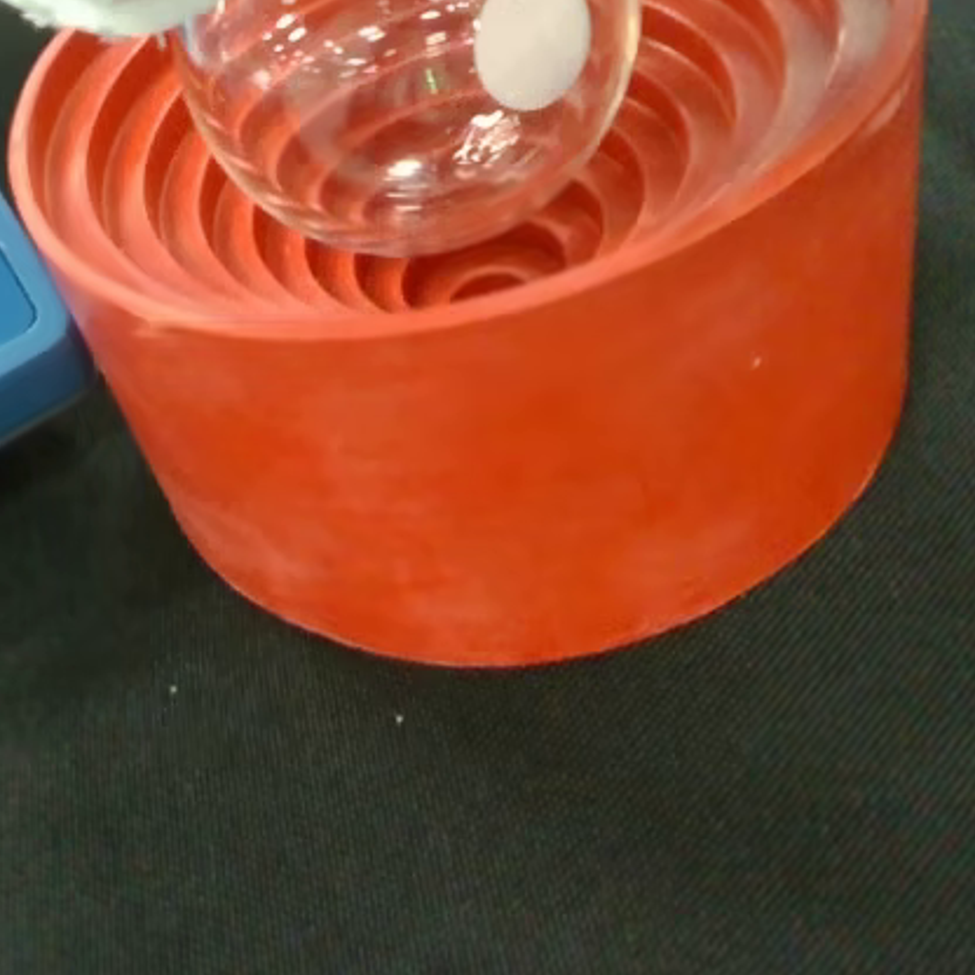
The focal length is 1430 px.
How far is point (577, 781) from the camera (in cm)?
14.2
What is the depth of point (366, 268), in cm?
16.9
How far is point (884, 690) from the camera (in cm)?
14.1
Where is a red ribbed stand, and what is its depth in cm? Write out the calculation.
Position in the image: (537, 444)
Edge pixels: (125, 407), (916, 164)
Span in the image = √((916 - 125)² + (407 - 164)²) = 827 px
Actual span ≈ 8.1 cm
Distance = focal length · actual span / span in the image = 1430 · 8.1 / 827 = 14.0 cm
